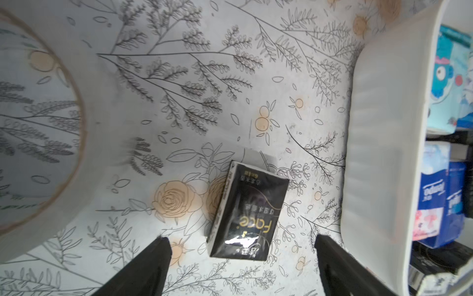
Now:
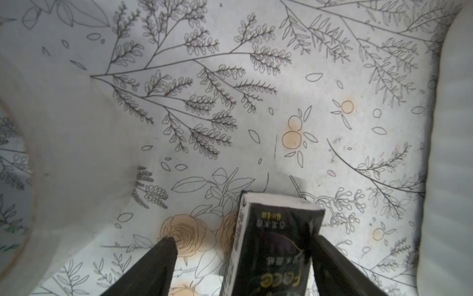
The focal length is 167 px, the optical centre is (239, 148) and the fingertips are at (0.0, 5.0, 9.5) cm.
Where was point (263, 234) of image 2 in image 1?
[244, 187]
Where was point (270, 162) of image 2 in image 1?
[246, 140]
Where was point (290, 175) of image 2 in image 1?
[260, 151]
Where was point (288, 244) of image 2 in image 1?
[262, 197]
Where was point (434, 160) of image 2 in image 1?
[350, 144]
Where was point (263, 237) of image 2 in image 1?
[244, 189]
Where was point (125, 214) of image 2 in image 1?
[123, 180]
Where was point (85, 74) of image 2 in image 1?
[91, 51]
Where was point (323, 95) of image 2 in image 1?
[284, 93]
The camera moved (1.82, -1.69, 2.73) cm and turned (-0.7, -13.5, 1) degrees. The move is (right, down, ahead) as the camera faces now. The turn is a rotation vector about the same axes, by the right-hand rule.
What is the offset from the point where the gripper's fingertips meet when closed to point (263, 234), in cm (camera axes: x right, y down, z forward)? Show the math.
Match in image 1: (244, 187)
Lens distortion: small
Without the rotation = (244, 187) rotated by (0.7, 13.5, -1) degrees = (285, 186)
Disparity in y = 186 − 234 = -48 px
Pixels from centre = 186 − 148 = 38 px
Depth = (focal length × move down − pixels from centre × move ahead) ÷ disparity = (167 × (-1.69) − 38 × 2.73) ÷ (-48) = (-282.23 − 103.74) ÷ (-48) = -385.97 ÷ (-48) = 8.0 cm
Right of the camera ≈ 1.2 cm
Down from the camera ≈ 3.8 cm
Offset = (right, down, depth) − fingertips = (1.2, 3.8, 8.0) − (0.0, 5.0, 9.5) = (1.2, -1.2, -1.5) cm
Between the fingers? maybe
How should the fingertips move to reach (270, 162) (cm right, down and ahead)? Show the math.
Match in image 1: (246, 140)
Lens distortion: small
Without the rotation = (246, 140) rotated by (0.7, 13.5, -1) degrees = (286, 137)
Disparity in y = 137 − 162 = -25 px
Pixels from centre = 137 − 148 = -11 px
Depth = (focal length × move down − pixels from centre × move ahead) ÷ disparity = (167 × (-1.69) − (-11) × 2.73) ÷ (-25) = (-282.23 − (-30.03)) ÷ (-25) = -252.2 ÷ (-25) = 10.1 cm
Right of the camera = (x − centre x) × depth ÷ focal length = (270 − 239) × 10.1 ÷ 167 = 1.9 cm
Down from the camera = (y − centre y) × depth ÷ focal length = (162 − 148) × 10.1 ÷ 167 = 0.8 cm
Offset = (right, down, depth) − fingertips = (1.9, 0.8, 10.1) − (0.0, 5.0, 9.5) = (1.9, -4.2, 0.6) cm
Between the fingers? no
